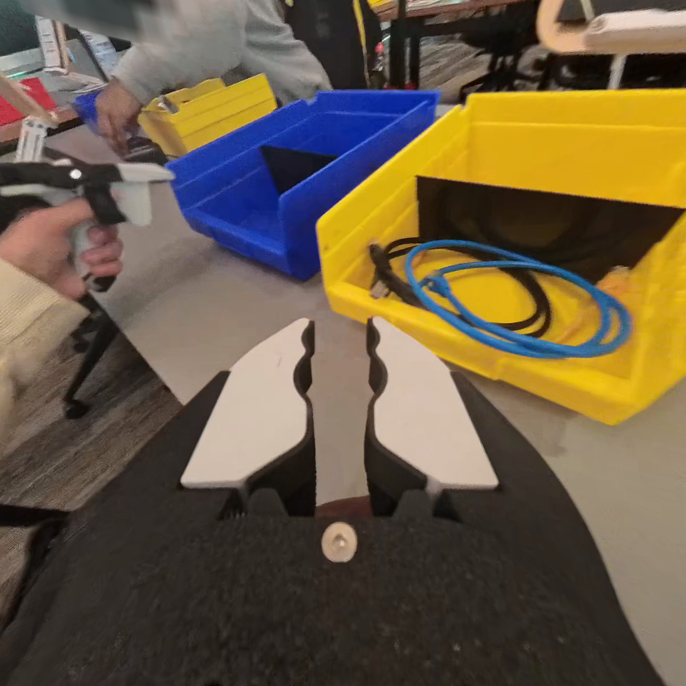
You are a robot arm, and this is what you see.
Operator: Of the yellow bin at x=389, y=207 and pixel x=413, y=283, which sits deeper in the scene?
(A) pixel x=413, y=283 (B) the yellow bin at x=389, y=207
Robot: (B)
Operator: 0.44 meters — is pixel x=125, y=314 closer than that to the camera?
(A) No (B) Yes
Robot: (B)
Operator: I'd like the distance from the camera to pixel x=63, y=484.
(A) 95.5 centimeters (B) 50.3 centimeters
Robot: (A)
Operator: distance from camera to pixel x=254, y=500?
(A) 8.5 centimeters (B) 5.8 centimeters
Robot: (B)
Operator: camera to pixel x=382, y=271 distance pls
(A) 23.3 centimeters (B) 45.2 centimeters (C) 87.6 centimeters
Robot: (A)
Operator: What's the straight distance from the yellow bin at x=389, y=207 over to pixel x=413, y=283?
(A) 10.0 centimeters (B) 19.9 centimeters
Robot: (A)
